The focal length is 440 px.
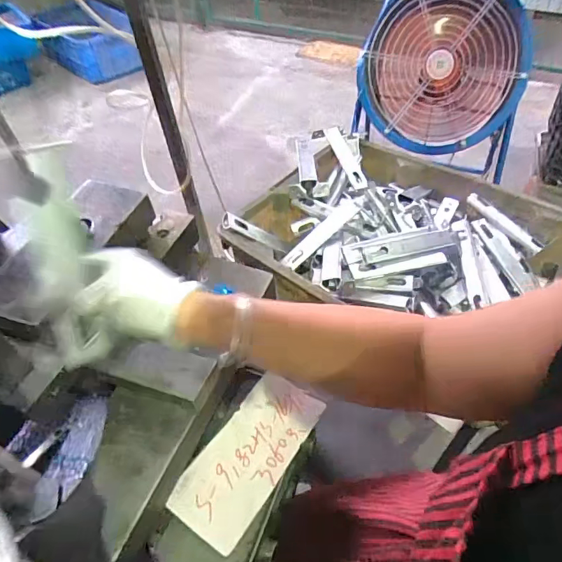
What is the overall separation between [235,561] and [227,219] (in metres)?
0.45

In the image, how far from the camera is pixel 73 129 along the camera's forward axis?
7.554 feet

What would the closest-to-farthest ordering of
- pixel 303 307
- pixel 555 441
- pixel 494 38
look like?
1. pixel 555 441
2. pixel 303 307
3. pixel 494 38

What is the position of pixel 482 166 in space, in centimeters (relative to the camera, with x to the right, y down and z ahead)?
(82.5, -46.7, 169.5)

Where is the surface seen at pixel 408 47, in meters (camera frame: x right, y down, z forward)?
(0.370, -0.665, 1.218)

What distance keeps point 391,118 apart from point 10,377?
1115 mm

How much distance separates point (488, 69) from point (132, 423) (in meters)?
1.22

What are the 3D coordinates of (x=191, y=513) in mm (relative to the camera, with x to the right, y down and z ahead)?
(-94, 255, 495)

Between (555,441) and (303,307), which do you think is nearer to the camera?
(555,441)

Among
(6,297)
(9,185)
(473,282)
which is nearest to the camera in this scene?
(6,297)

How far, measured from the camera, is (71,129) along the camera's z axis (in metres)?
2.32

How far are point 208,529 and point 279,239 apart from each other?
0.47 metres

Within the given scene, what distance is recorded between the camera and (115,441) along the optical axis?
0.46m

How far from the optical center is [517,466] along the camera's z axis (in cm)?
20.5

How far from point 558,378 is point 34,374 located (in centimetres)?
44.3

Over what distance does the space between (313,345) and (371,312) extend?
61 mm

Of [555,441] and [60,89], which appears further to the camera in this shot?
[60,89]

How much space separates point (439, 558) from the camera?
0.728 feet

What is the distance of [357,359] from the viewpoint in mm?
342

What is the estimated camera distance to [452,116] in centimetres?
123.1

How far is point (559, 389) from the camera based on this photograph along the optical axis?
0.648 feet

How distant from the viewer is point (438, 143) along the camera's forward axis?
1.31 meters

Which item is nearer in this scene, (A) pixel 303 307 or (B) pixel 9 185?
(A) pixel 303 307
